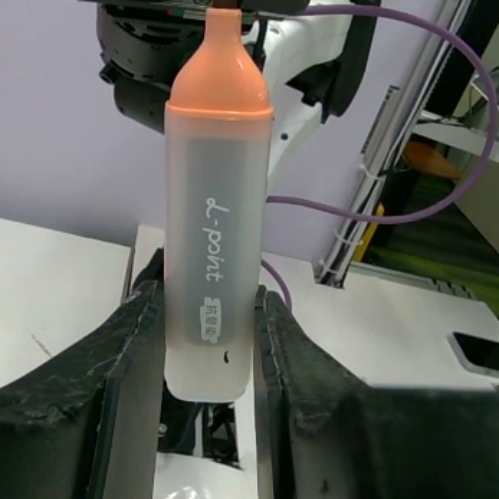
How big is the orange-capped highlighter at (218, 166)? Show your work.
Actual size: about 9.2 cm
Opposite edges: (218, 9), (218, 401)
Size in pixels = 401 - 9 = 392 px
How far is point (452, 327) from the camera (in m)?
0.863
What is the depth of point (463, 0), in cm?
66.2
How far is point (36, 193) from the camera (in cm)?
79.0
